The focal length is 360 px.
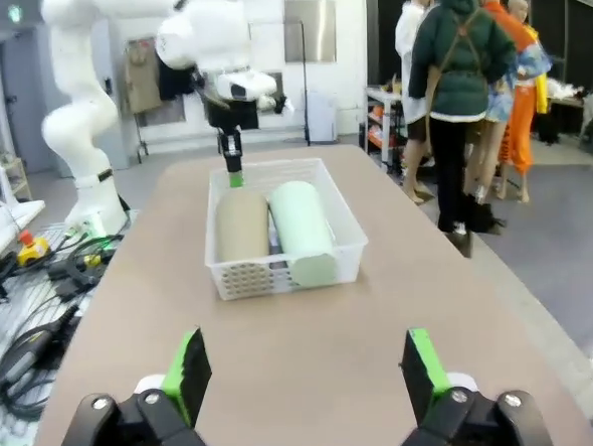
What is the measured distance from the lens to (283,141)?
4.277 meters

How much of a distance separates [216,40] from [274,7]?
3.745 meters

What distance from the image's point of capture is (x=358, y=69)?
409.5cm

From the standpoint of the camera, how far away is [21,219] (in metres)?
1.001

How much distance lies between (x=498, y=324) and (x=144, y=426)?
450mm

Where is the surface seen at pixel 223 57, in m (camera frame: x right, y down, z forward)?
(-0.113, -0.255, 0.519)

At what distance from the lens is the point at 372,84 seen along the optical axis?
427.2cm

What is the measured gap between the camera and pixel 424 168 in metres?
3.197

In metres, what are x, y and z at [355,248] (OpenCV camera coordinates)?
(0.076, 0.032, 0.467)

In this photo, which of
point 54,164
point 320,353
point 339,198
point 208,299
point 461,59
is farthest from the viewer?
point 54,164

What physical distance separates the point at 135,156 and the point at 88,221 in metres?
3.489

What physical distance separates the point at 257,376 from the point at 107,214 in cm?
74.8

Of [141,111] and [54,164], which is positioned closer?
[141,111]

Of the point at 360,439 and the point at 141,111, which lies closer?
the point at 360,439

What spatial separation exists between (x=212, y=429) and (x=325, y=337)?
0.173 metres

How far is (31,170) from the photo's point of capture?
165.41 inches

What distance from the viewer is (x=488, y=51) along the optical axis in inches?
66.50

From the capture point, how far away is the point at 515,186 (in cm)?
288.8

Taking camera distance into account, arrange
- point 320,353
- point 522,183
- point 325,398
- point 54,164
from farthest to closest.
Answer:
point 54,164
point 522,183
point 320,353
point 325,398

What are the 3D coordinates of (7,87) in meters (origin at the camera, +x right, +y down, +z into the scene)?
(-3.935, -1.864, 3.588)

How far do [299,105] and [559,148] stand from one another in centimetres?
356.7

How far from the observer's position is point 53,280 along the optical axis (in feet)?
2.549

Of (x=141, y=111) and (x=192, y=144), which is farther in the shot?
(x=192, y=144)
